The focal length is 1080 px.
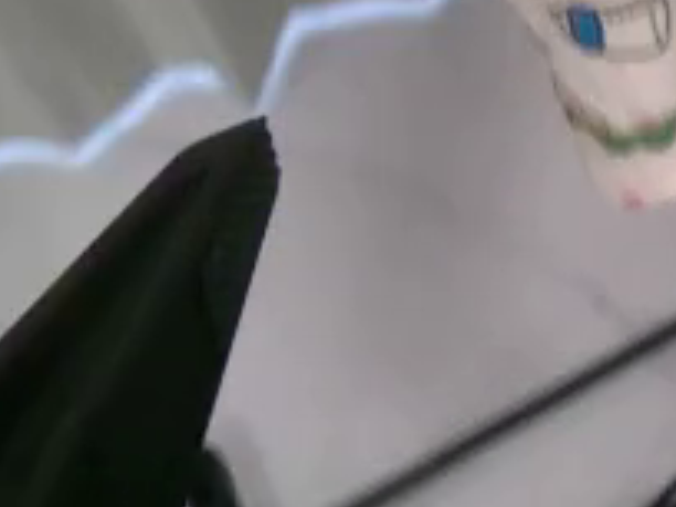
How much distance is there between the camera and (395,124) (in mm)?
1157

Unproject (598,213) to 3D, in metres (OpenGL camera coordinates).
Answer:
(0.254, 0.037, -1.036)

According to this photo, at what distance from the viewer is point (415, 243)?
42.19 inches

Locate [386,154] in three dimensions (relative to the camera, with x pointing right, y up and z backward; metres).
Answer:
(0.054, 0.102, -1.139)

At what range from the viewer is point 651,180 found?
14.01 inches

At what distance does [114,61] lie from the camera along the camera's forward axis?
3.857 feet

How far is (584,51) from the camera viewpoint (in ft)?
1.024

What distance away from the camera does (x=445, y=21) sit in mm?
1217

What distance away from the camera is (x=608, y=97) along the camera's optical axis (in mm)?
323

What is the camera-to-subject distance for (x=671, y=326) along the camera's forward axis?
94.3 cm

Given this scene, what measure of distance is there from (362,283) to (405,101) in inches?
8.89

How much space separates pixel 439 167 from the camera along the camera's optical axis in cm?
111.2

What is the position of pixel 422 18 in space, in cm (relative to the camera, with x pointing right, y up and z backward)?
(9.8, 26.6, -122.8)

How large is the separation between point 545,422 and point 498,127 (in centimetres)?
33.7

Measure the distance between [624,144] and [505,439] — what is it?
628mm
